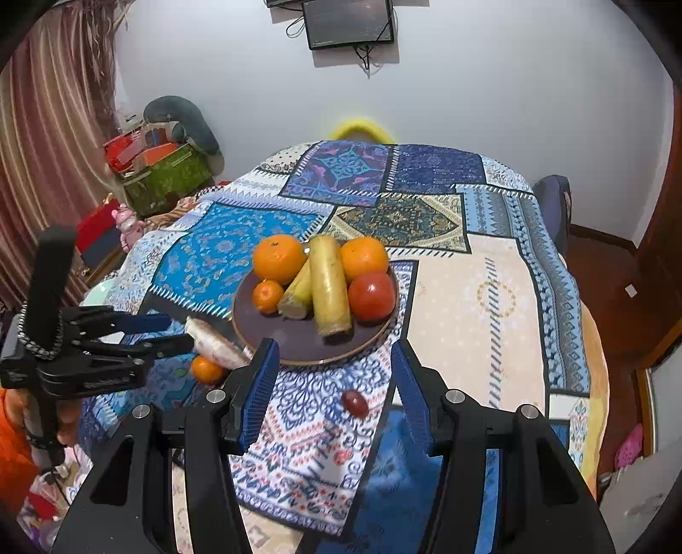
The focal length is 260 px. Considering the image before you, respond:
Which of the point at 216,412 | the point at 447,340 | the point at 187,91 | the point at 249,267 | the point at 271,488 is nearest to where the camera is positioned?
the point at 216,412

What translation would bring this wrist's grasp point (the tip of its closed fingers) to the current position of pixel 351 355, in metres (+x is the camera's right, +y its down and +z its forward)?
(0.017, 0.037, 0.128)

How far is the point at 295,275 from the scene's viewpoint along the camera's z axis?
315 millimetres

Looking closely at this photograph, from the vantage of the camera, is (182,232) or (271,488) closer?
(271,488)

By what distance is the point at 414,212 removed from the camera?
0.446 metres

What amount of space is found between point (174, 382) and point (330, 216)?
37.7 cm

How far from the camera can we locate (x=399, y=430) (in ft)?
0.665

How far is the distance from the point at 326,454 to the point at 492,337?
0.680 ft

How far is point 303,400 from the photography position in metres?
0.230

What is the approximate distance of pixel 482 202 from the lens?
42.2 cm

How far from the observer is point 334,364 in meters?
0.253

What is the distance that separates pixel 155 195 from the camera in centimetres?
123.5

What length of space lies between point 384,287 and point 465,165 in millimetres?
423

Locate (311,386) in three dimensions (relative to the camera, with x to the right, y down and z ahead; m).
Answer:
(-0.021, 0.100, 0.240)

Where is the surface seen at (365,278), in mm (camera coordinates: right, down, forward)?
(32, -4, 258)

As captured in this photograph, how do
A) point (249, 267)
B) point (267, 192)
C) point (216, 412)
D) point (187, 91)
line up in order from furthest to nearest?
point (187, 91) > point (267, 192) > point (249, 267) > point (216, 412)

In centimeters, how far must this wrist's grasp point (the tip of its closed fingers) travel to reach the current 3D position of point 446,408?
6.9

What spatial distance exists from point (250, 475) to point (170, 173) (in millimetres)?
1579

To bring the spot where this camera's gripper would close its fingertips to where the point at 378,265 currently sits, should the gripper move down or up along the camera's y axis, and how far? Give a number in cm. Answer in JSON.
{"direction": "up", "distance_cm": 5.5}

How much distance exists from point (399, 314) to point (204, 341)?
0.212 meters

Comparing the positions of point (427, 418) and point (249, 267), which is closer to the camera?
point (427, 418)

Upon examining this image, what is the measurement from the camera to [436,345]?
25.5cm

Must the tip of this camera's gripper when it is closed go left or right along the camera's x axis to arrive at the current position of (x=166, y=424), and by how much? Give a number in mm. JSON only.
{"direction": "left", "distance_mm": 51}

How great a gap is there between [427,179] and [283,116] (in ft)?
3.639

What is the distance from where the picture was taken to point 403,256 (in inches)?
14.09

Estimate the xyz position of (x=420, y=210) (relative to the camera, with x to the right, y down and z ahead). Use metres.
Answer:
(0.157, -0.131, 0.448)

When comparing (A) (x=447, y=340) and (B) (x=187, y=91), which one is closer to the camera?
(A) (x=447, y=340)
